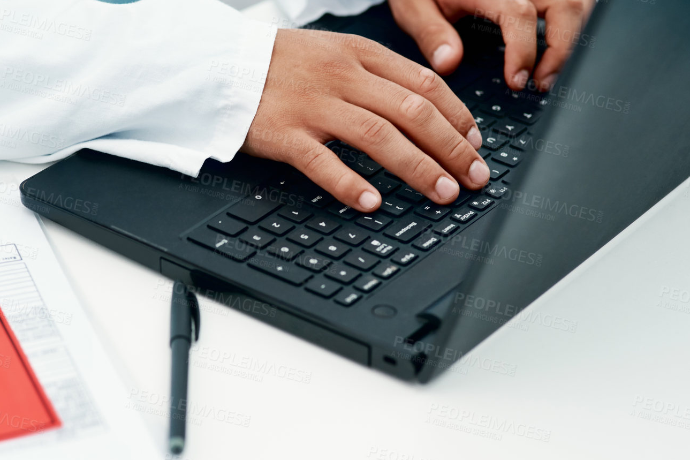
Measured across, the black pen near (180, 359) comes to 0.9 cm.
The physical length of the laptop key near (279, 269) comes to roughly 3.9 cm.
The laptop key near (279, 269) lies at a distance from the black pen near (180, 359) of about 8.7 cm.
